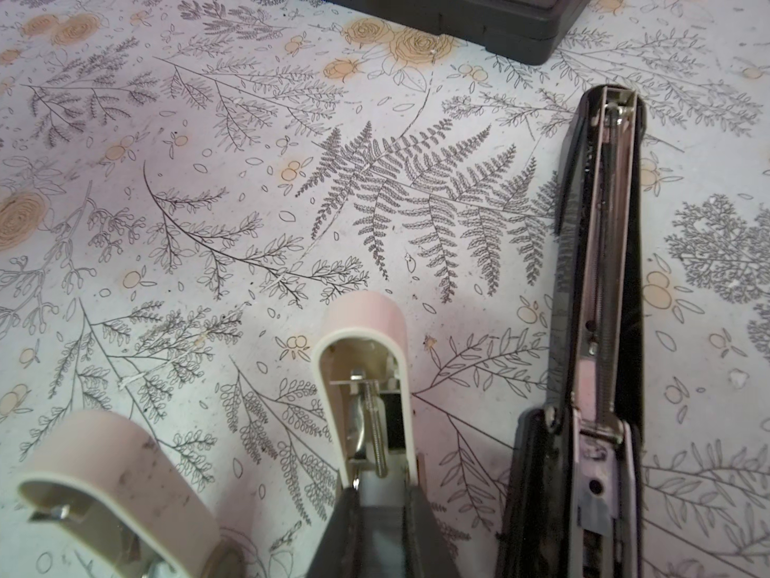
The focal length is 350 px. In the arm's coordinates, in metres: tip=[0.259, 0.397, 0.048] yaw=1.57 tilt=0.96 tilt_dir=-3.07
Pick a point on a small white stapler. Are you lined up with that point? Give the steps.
Small white stapler: at (363, 404)
Going straight down, the gripper lands at: (379, 508)
Offset right in the image ≈ -0.003 m
Offset up in the image ≈ 0.024 m
Image right, in the arm's axes = (cos(yaw), sin(yaw)) = (cos(1.57), sin(1.57)) = (0.001, 1.000)
Image up, in the arm's axes = (-sin(yaw), cos(yaw)) = (-1.000, 0.001)
Move = offset right × image right + offset up × image up = -0.003 × (0.001, 1.000) + 0.024 × (-1.000, 0.001) = (-0.024, -0.003) m
Target = tip + move = (0.259, 0.397) + (-0.024, -0.003) = (0.235, 0.394) m
Length of the move = √((-0.024)² + (-0.003)²) = 0.024 m
Lined up (within 0.02 m)? 0.024 ≥ 0.02, so no
